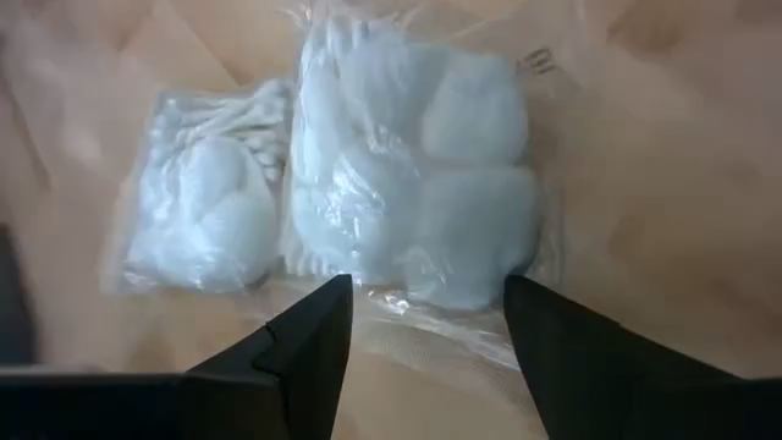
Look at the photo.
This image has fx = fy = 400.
Is the bigger packet seen at (x=420, y=183) inside 1.5 centimeters of the manipulator's finger tips? True or false?
False
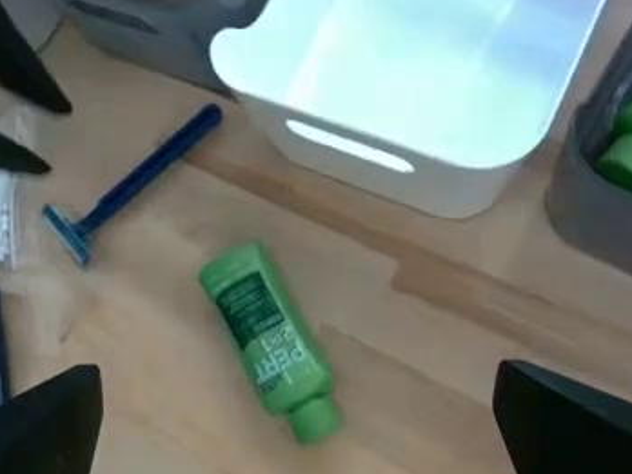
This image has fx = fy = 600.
Is the white tray seen at (x=442, y=62) inside 10 centimeters of the manipulator's finger tips? True or false?
False
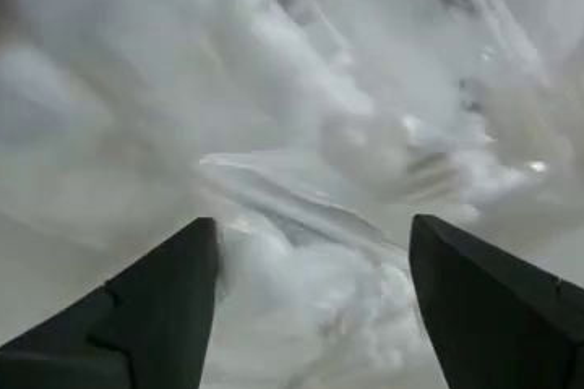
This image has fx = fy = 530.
Is the crinkly packet seen at (x=317, y=198) inside 3.6 centimeters of the manipulator's finger tips? True or false?
True
